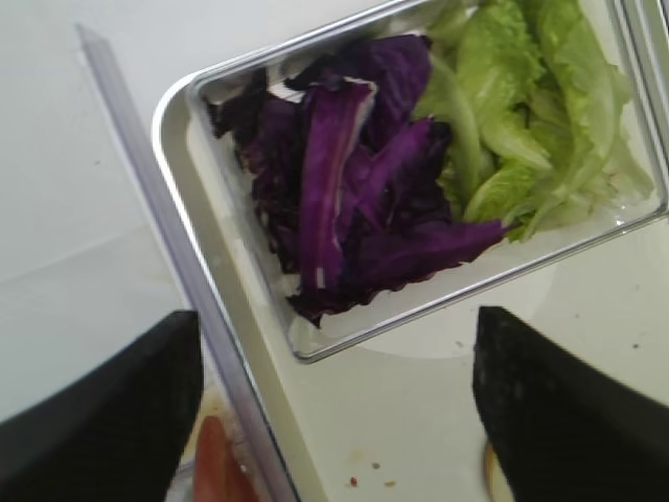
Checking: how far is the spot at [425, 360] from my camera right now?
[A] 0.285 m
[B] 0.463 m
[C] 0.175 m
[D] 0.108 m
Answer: [A] 0.285 m
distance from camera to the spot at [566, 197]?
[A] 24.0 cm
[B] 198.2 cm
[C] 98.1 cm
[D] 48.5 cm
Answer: [A] 24.0 cm
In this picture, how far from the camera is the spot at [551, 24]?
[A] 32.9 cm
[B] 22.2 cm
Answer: [B] 22.2 cm
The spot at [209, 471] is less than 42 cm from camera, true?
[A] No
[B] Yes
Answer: [B] Yes
